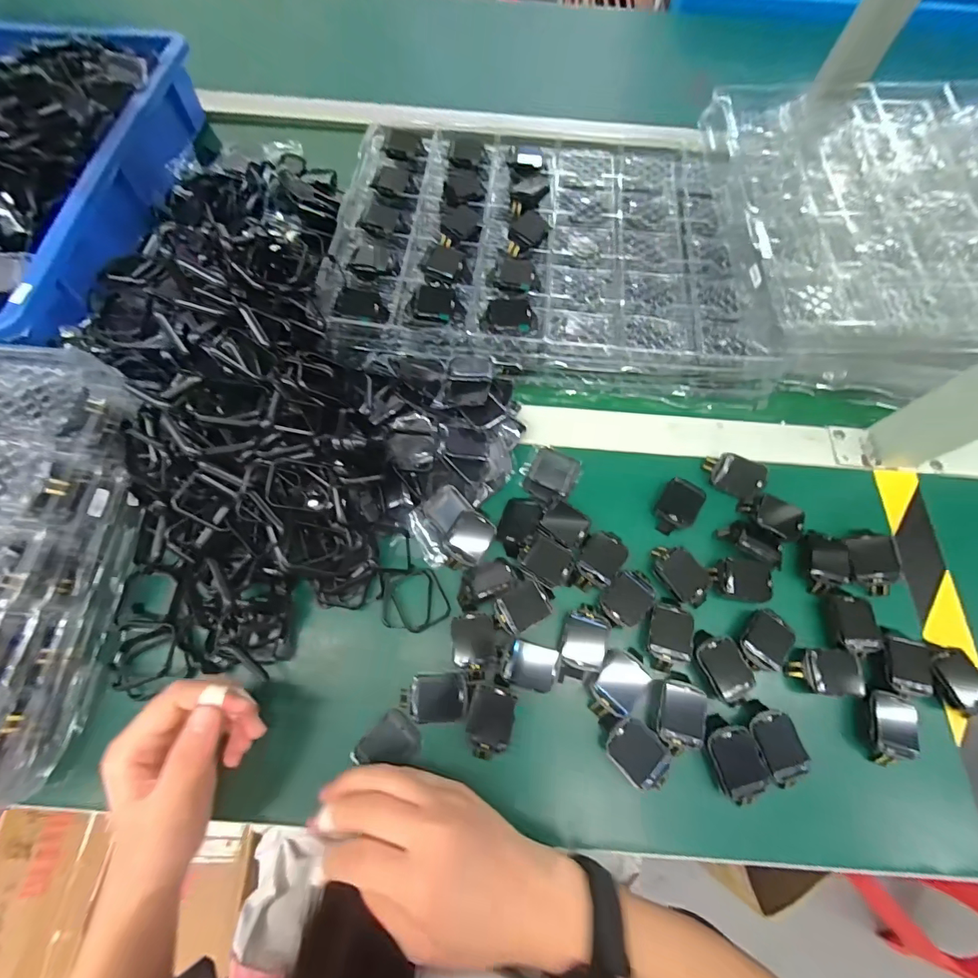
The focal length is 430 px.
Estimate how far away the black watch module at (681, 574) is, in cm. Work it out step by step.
Endpoints: (654, 549), (705, 599)
True span ~ 5.7 cm
Span in the image = sqrt((705 - 654)**2 + (599 - 549)**2) = 71 px
Depth = focal length * true span / span in the image = 430 * 5.7 / 71 = 34.5 cm
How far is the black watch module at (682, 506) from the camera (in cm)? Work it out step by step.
Endpoints: (690, 482), (663, 533)
True span ~ 4.9 cm
Span in the image = sqrt((690 - 663)**2 + (533 - 482)**2) = 58 px
Depth = focal length * true span / span in the image = 430 * 4.9 / 58 = 36.3 cm
